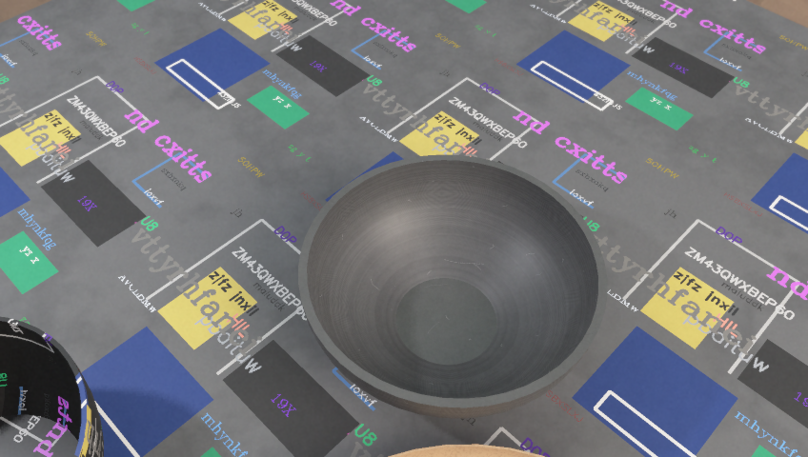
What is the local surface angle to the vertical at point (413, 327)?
About 90°.
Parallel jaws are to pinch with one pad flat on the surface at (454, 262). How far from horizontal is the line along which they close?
About 63°.
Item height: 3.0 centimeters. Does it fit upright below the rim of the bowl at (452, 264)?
Yes.
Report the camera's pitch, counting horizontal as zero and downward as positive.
About 51°.
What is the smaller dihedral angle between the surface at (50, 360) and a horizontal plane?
About 82°.
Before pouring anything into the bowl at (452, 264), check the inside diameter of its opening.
About 16.0 centimeters.
